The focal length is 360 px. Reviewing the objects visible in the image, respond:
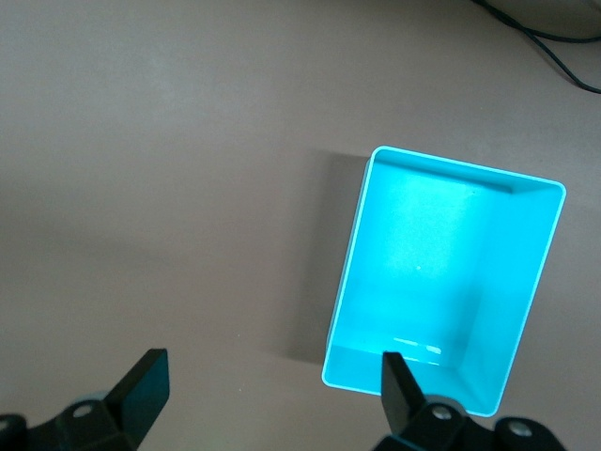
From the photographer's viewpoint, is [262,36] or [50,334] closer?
[262,36]

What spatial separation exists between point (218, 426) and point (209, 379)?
0.087 metres

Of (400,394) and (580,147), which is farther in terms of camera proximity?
(580,147)

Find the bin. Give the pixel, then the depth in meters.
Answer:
(423,264), 0.556 meters

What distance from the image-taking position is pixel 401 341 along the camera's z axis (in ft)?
1.891

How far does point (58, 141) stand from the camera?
21.59 inches

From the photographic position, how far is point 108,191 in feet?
1.829

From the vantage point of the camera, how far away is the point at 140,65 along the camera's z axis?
528 mm

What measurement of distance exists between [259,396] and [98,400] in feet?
1.772

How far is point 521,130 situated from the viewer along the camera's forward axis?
524 mm

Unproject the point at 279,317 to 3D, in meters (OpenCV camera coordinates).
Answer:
(-0.037, 0.143, 0.579)

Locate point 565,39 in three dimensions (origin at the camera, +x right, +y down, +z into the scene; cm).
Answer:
(36.6, -26.0, 50.1)

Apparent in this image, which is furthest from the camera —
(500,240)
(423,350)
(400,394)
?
(423,350)

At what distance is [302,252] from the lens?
0.562 metres

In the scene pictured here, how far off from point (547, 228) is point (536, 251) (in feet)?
0.102

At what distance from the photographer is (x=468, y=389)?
0.524 meters

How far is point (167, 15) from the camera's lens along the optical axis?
51.6 cm

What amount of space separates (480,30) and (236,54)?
34.7cm
